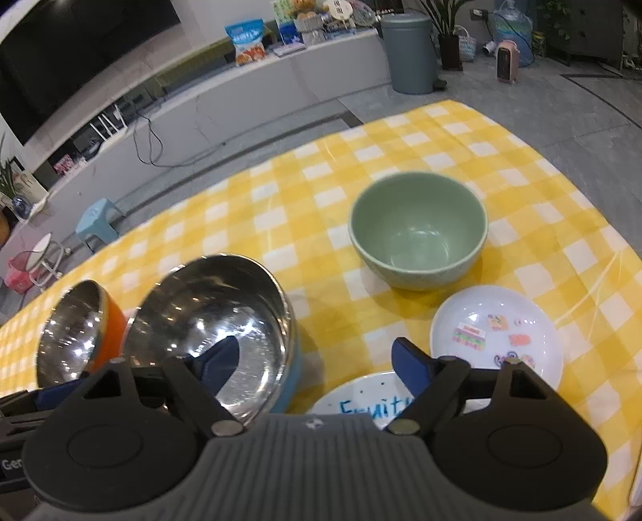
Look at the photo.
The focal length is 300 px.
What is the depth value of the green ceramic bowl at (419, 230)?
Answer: Approx. 23.0 cm.
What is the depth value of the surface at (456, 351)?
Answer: Approx. 17.0 cm.
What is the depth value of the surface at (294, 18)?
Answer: Approx. 114.1 cm.
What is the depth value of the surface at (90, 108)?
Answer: Approx. 117.1 cm.
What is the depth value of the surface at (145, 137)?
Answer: Approx. 123.5 cm.
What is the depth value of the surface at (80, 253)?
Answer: Approx. 126.2 cm.
